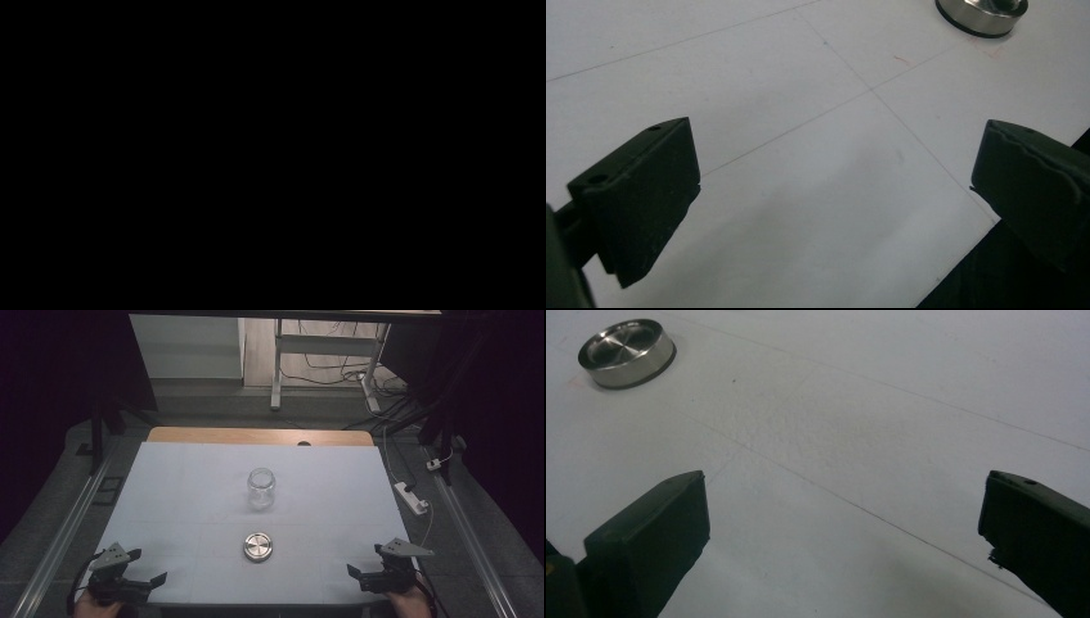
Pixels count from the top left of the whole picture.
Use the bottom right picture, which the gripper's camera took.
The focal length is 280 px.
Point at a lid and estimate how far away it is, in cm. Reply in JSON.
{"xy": [625, 352], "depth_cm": 22.6}
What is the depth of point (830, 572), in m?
0.135
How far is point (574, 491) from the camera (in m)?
0.178
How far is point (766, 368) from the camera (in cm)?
22.3
